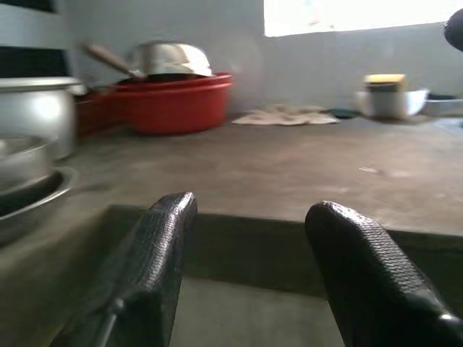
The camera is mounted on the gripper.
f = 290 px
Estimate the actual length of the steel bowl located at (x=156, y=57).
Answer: 17.2 cm
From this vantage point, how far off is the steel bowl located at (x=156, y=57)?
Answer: 59.6 cm
